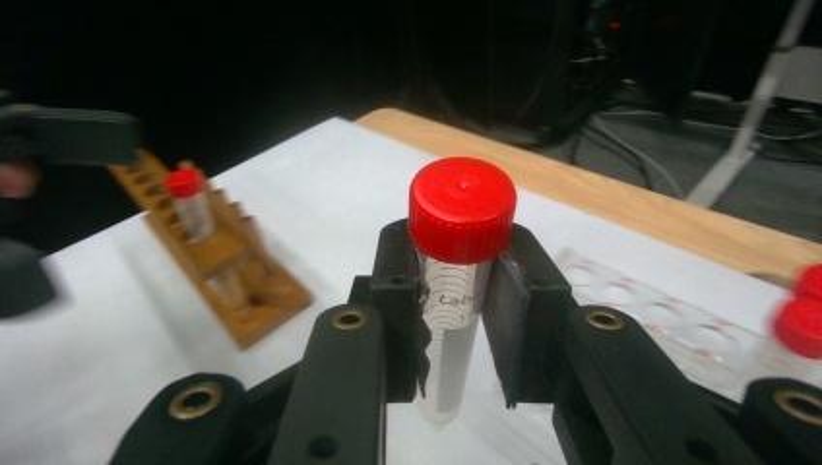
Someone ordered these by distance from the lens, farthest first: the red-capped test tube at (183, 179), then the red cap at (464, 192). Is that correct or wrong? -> correct
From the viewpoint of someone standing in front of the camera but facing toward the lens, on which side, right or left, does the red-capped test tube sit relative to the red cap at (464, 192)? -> right
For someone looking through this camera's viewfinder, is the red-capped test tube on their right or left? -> left
